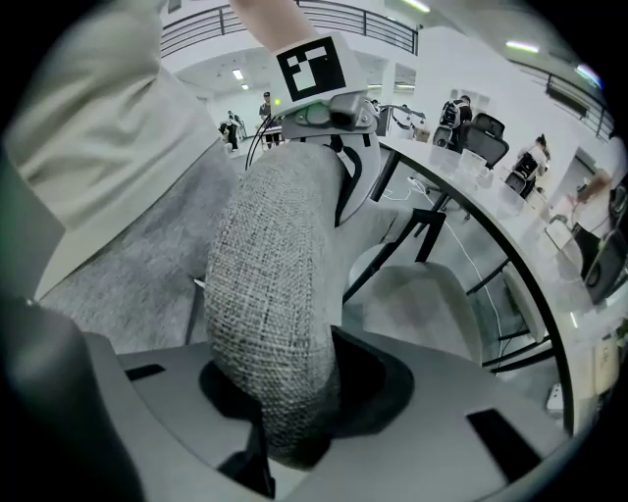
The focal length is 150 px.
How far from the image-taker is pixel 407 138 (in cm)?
262.5

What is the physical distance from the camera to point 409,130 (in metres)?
2.480

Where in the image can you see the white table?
(461, 186)
